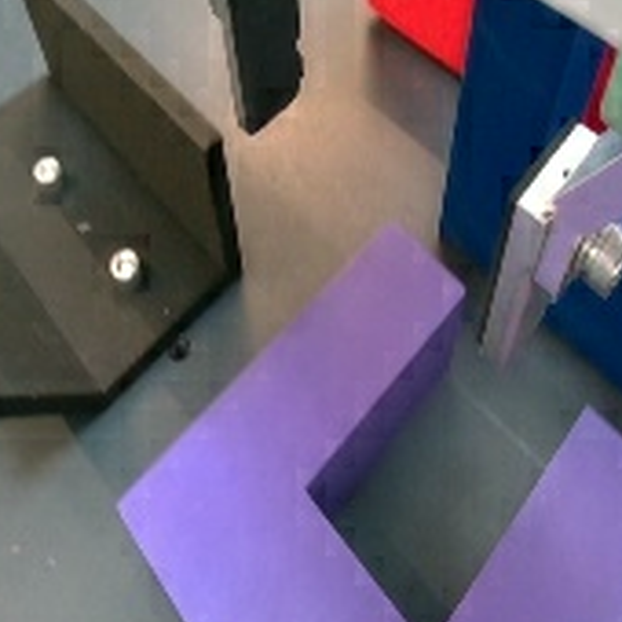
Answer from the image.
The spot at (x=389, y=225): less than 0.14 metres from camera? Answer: no
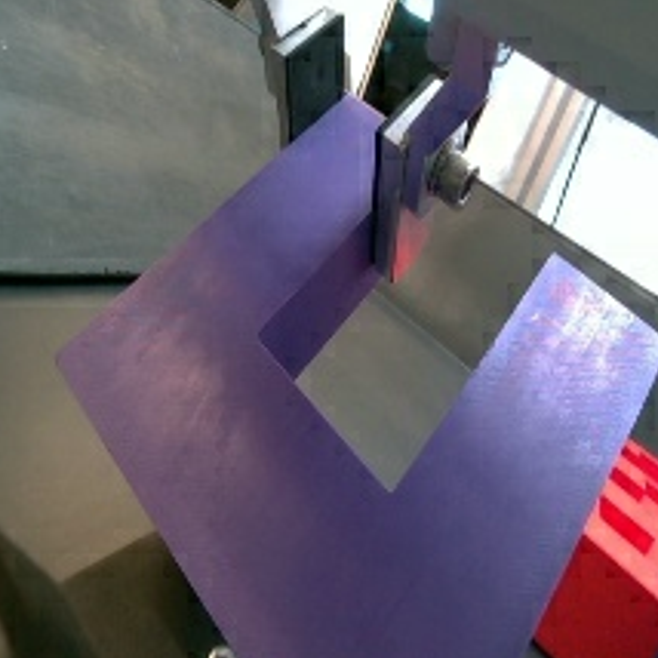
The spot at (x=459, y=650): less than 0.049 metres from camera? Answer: no
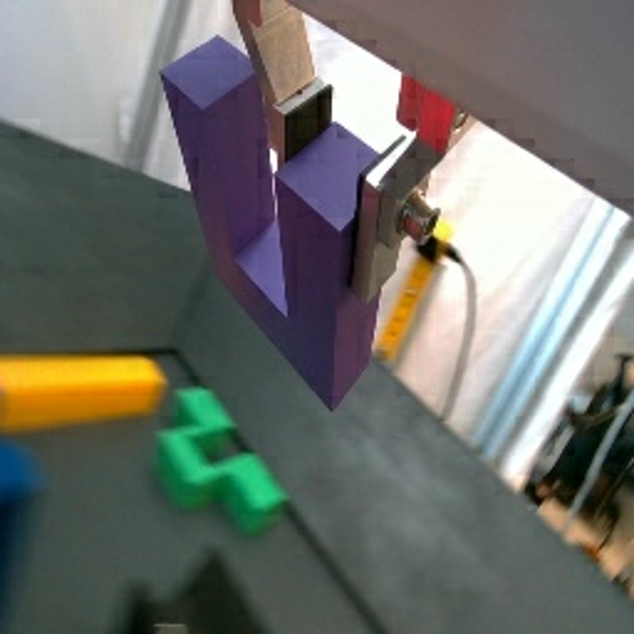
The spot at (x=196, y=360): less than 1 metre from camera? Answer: yes
